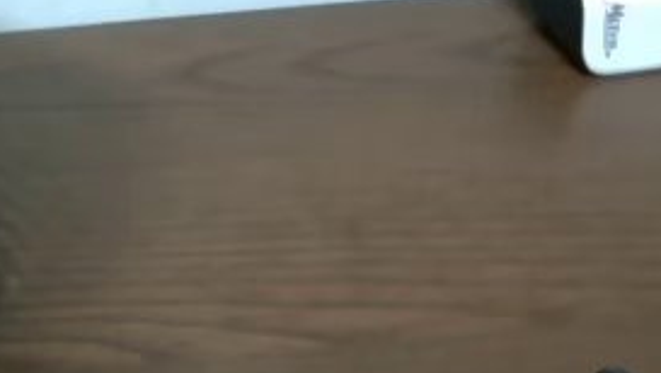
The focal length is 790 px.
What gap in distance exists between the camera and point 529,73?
511 millimetres

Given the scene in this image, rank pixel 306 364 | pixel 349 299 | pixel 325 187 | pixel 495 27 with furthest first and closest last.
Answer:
pixel 495 27 → pixel 325 187 → pixel 349 299 → pixel 306 364

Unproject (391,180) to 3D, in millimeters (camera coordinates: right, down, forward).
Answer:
(31, -4, 420)

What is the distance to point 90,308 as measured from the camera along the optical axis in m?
0.346

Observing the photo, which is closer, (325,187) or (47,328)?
(47,328)

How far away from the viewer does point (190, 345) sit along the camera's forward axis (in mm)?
329

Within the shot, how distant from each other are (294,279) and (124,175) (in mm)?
128

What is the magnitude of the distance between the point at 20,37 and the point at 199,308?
339 mm

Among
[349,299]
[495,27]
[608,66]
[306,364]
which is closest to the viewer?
[306,364]

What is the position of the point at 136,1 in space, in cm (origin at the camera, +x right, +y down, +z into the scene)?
(-15.0, -14.3, 58.8)

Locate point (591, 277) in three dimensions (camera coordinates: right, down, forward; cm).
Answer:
(11.4, 3.9, 36.0)

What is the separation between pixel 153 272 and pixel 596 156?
0.242 m

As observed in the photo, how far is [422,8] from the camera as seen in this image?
1.979ft

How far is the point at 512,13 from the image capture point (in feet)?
1.933

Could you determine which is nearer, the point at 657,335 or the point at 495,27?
the point at 657,335

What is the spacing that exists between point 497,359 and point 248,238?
0.427 ft

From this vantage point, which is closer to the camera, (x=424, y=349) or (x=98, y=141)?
(x=424, y=349)

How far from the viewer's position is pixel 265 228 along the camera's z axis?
0.389m

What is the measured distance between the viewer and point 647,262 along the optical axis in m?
0.367

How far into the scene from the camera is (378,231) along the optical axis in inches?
15.20

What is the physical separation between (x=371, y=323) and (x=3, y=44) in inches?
15.32

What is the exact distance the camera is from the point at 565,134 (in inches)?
17.87

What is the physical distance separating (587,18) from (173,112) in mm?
257
